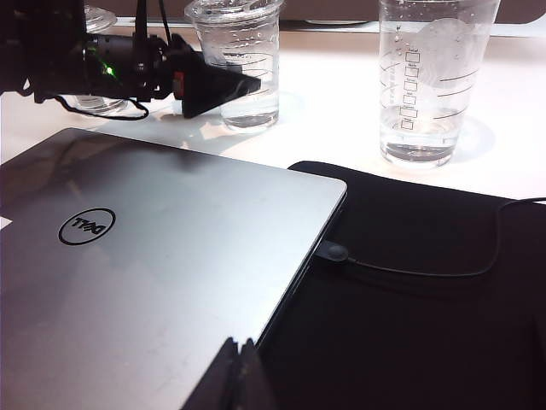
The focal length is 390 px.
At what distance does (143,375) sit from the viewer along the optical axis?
19.0 cm

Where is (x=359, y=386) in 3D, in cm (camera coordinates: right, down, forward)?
(4.1, 9.1, 19.4)

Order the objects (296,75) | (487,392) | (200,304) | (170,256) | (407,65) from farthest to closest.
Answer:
1. (296,75)
2. (407,65)
3. (170,256)
4. (200,304)
5. (487,392)

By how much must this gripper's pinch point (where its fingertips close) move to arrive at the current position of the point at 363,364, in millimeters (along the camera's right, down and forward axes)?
(54, 46, 107)

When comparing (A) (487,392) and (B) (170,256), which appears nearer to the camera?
(A) (487,392)

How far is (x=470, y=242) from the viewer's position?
0.859 feet

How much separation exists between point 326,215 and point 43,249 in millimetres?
196

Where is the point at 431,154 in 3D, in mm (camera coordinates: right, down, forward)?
(133, -43, 336)

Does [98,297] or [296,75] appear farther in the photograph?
[296,75]

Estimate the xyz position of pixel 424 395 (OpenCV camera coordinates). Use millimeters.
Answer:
(71, 92, 188)

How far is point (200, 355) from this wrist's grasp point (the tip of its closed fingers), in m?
0.112

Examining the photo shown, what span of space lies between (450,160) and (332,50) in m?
0.334

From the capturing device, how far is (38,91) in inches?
13.12

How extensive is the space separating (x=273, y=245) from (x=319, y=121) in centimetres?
22.1

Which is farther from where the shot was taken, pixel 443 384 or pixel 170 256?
pixel 170 256

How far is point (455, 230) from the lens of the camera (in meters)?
0.272

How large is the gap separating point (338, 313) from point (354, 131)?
0.235m

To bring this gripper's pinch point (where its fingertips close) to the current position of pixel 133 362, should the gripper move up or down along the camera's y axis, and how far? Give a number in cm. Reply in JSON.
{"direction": "down", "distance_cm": 4.3}

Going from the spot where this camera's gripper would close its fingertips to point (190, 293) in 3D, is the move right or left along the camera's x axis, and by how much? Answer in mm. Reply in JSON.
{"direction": "left", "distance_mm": 42}

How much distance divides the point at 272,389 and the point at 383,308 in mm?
78

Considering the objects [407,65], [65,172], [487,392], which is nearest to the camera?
[487,392]

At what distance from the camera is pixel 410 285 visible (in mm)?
238

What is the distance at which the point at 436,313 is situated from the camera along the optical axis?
0.222m

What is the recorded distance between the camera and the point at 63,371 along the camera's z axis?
7.69 inches

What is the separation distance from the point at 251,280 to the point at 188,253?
0.049m

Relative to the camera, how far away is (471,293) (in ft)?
0.755

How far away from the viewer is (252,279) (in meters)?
0.232
